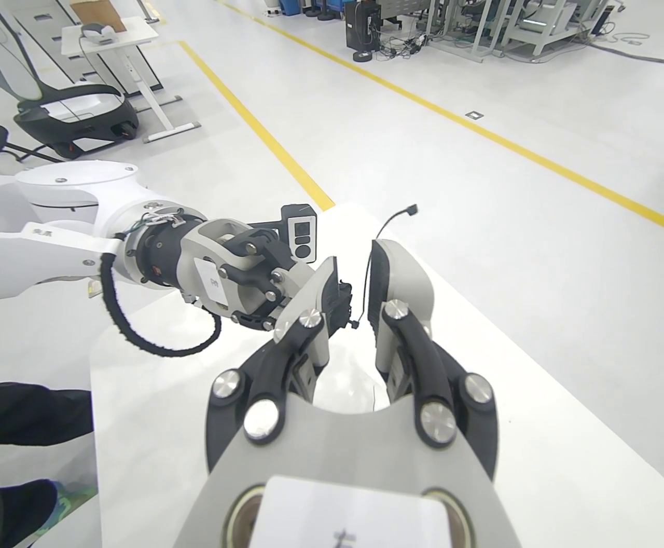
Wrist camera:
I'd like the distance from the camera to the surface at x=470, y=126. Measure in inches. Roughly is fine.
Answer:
79in
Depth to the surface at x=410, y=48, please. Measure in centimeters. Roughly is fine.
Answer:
301cm
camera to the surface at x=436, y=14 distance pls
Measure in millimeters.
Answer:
3081mm
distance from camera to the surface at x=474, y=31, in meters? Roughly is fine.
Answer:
3.01m
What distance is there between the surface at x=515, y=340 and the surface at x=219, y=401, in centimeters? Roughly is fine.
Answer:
130cm
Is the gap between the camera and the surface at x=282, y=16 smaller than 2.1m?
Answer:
Nope
